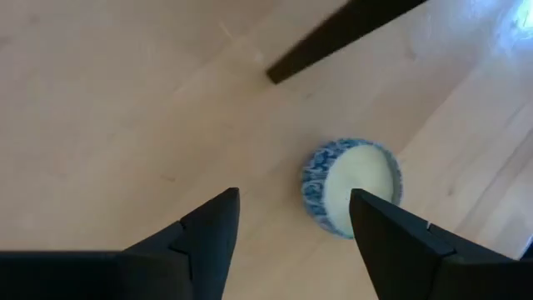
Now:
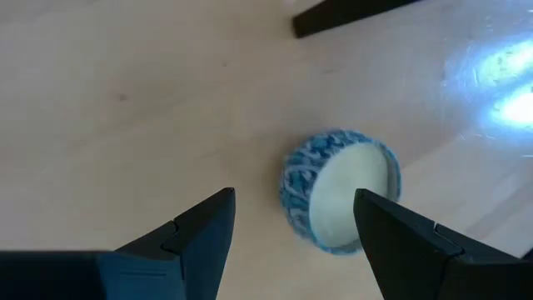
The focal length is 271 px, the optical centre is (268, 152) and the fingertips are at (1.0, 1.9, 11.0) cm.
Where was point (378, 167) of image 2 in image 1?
[375, 161]
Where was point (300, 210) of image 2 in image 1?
[321, 215]
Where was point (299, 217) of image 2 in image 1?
[322, 220]
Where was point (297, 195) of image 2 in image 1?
[315, 204]
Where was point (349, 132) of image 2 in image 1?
[339, 142]
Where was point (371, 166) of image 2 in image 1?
[367, 163]
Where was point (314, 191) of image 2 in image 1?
[326, 197]
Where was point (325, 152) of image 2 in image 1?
[324, 165]
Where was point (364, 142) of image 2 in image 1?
[353, 147]
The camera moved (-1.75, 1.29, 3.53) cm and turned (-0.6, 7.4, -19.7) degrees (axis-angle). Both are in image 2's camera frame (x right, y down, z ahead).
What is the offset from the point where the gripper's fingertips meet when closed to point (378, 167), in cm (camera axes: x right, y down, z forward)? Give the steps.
Match in image 1: (375, 161)
Lens distortion: small
With the camera's turn undone = (375, 161) rotated by (0.6, -7.4, 19.7) degrees = (329, 186)
Shift in x = 329 - 378 = -49 px
Pixels from centre = 329 - 268 = 61 px
Depth = (focal length * move right - pixels from centre * move ahead) / shift = (271 * (-1.75) - 61 * 3.53) / (-49) = (-474.25 - 215.33) / (-49) = -689.58 / (-49) = 14.1 cm
Right of the camera = (x - centre x) * depth / focal length = (378 - 268) * 14.1 / 271 = 5.7 cm
Down from the camera = (y - centre y) * depth / focal length = (167 - 152) * 14.1 / 271 = 0.8 cm
Offset = (right, down, depth) - fingertips = (5.7, 0.8, 14.1) - (1.0, 1.9, 11.0) = (4.7, -1.1, 3.1) cm
Would closing now pinch that exact spot? no
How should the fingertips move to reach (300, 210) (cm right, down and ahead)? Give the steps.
Match in image 1: (321, 215)
Lens distortion: small
With the camera's turn undone = (321, 215) rotated by (0.6, -7.4, 19.7) degrees = (263, 219)
Shift in x = 263 - 300 = -37 px
Pixels from centre = 263 - 268 = -5 px
Depth = (focal length * move right - pixels from centre * move ahead) / shift = (271 * (-1.75) - (-5) * 3.53) / (-37) = (-474.25 - (-17.65)) / (-37) = -456.6 / (-37) = 12.3 cm
Right of the camera = (x - centre x) * depth / focal length = (300 - 268) * 12.3 / 271 = 1.5 cm
Down from the camera = (y - centre y) * depth / focal length = (210 - 152) * 12.3 / 271 = 2.6 cm
Offset = (right, down, depth) - fingertips = (1.5, 2.6, 12.3) - (1.0, 1.9, 11.0) = (0.5, 0.7, 1.3) cm
Would closing now pinch that exact spot? maybe
